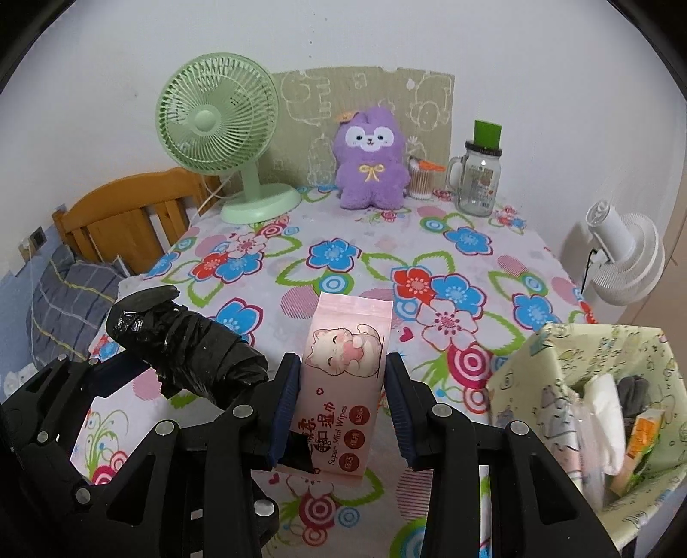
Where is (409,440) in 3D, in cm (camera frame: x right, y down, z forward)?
(2.1, 4.5, 7.0)

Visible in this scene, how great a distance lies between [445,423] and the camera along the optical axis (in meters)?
0.07

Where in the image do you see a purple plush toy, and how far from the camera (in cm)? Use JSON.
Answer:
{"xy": [371, 162], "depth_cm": 42.8}

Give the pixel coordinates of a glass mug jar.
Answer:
(476, 180)

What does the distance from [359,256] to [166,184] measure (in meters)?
0.58

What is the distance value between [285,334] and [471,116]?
0.58 m

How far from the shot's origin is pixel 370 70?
39.5 cm

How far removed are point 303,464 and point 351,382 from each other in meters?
0.04

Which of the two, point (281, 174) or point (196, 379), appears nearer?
point (196, 379)

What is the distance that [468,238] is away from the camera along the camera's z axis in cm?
39.2

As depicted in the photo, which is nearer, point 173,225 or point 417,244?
point 417,244

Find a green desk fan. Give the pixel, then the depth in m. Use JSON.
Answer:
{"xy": [220, 125], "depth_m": 0.300}

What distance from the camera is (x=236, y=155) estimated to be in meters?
0.35

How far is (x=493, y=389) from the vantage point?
0.589ft

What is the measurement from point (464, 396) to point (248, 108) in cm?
44.1

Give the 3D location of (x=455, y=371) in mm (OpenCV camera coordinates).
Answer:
(106, 71, 222)

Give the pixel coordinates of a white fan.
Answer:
(621, 258)

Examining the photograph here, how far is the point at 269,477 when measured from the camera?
0.526ft

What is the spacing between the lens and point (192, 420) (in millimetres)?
193

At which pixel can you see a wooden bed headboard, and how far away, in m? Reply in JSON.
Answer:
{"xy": [129, 214], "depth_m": 0.612}

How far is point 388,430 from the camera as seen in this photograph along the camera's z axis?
0.19m

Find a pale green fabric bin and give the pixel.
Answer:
(601, 386)

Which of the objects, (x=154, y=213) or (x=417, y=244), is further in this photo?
(x=154, y=213)
